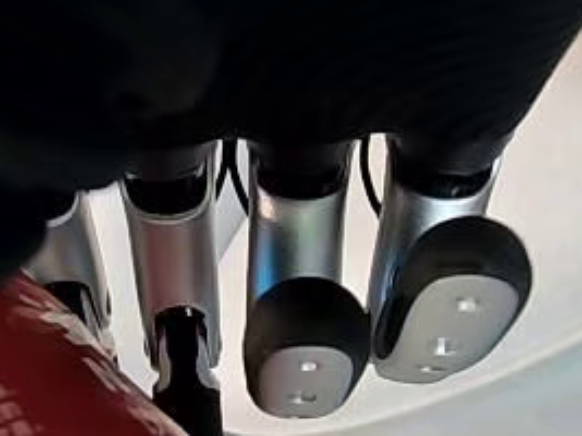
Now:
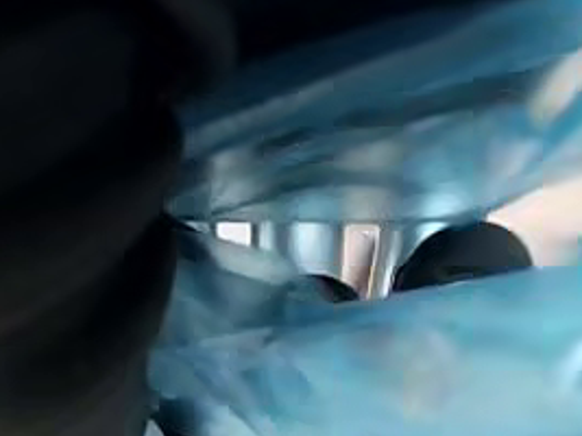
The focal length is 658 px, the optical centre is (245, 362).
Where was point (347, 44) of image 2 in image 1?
moved
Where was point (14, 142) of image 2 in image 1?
on the gripper
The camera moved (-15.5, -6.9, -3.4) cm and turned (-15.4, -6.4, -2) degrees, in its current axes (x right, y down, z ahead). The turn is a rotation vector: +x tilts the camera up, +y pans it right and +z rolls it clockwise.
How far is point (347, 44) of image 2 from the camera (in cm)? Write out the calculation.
Match in image 1: it moved, so can't triangulate
Depth ≈ 8.5 cm
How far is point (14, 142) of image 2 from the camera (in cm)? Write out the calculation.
Match in image 1: it moves with the camera, so can't triangulate
Depth ≈ 5.9 cm
